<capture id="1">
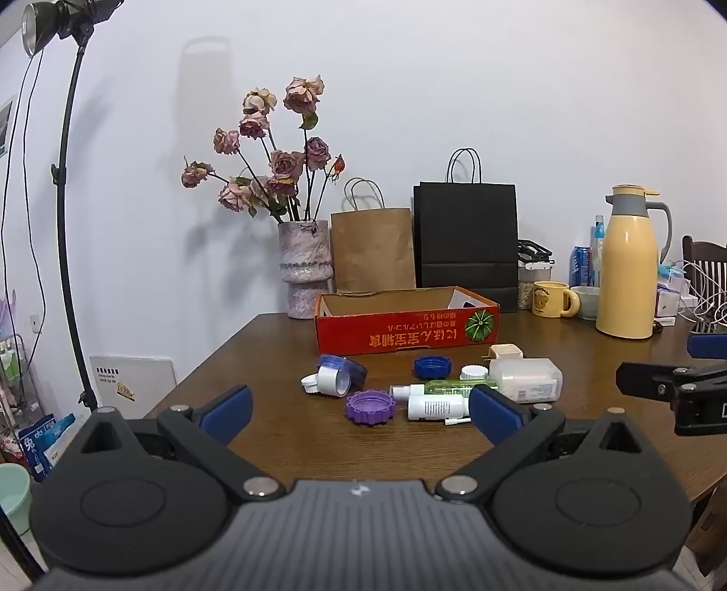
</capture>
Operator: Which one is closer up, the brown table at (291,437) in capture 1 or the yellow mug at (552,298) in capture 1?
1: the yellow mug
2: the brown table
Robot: 2
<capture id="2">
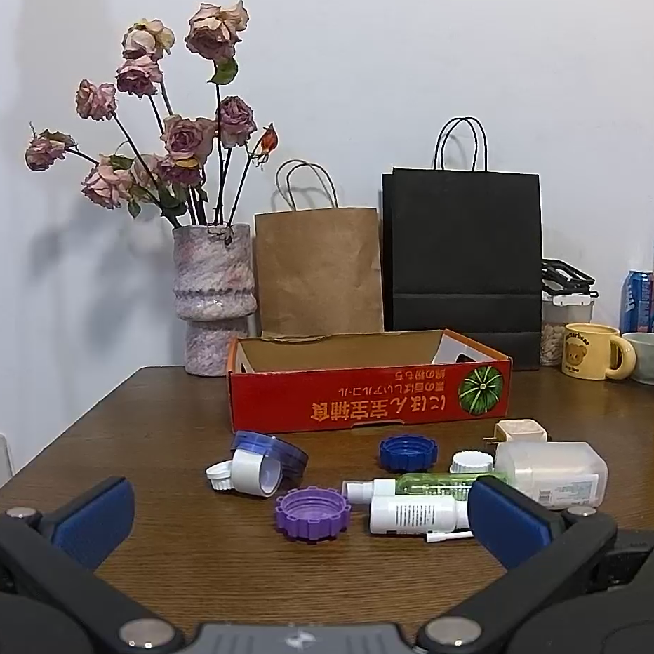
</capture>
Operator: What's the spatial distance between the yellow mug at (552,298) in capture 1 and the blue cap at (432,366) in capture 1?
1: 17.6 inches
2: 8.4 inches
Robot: 1
